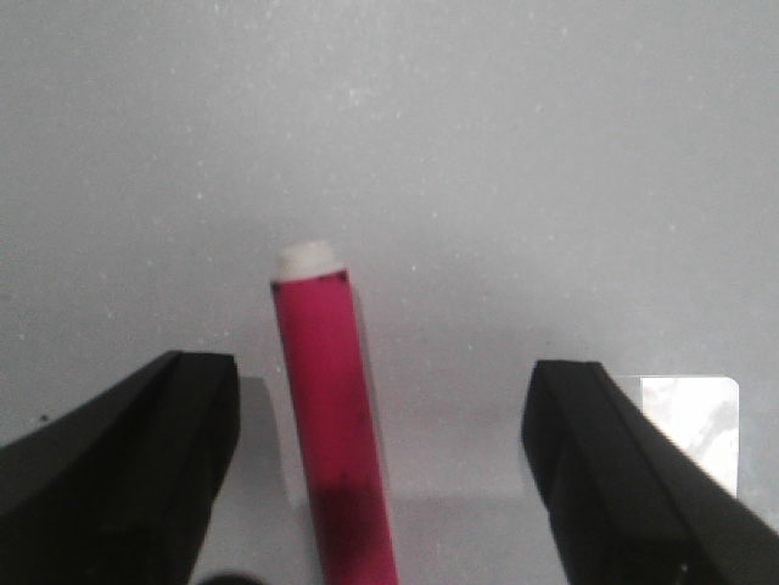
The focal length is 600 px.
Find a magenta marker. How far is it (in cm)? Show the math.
Position in the image: (312, 291)
Edge pixels: (297, 423), (370, 410)
Size in pixels = √((370 − 297)² + (423 − 410)²) = 74 px
True size ≈ 1.5 cm
Depth = focal length × true size ÷ size in pixels = 600 × 1.5 ÷ 74 = 12.2 cm
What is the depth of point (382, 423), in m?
0.128
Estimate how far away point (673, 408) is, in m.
0.126
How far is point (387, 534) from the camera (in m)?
0.126
